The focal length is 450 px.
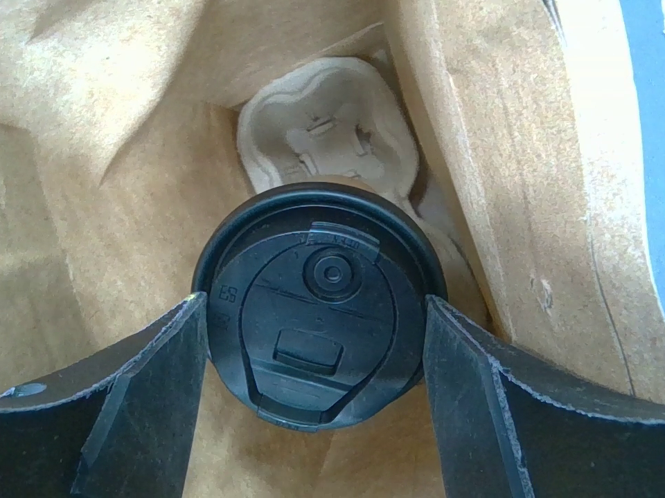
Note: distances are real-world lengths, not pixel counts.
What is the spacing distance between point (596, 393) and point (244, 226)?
0.102m

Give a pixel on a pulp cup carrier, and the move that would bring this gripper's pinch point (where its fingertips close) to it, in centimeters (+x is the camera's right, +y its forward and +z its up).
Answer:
[328,114], offset (0.3, 7.5, 8.7)

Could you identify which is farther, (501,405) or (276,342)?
(276,342)

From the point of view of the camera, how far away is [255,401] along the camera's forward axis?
0.151 m

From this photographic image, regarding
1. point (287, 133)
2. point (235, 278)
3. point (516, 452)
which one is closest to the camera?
point (516, 452)

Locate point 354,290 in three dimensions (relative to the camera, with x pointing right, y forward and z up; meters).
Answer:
(0.006, 0.137, -0.013)

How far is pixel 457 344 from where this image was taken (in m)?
0.112

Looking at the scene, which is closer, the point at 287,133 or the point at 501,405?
the point at 501,405

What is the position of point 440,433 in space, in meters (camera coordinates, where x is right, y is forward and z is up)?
(0.030, 0.126, -0.052)

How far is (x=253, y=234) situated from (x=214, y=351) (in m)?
0.043

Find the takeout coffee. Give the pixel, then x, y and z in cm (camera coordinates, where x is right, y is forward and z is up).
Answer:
(320, 301), at (-0.4, 13.9, -1.6)

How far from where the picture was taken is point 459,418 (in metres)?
0.109

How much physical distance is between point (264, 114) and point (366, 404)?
152 mm

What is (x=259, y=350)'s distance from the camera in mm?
147

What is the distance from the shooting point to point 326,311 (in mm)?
140

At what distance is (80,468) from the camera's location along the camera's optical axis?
0.213ft

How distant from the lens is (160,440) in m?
0.097

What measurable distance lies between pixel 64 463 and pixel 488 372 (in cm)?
7.5

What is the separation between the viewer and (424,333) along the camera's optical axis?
13.9 cm

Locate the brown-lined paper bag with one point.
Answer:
(79, 207)
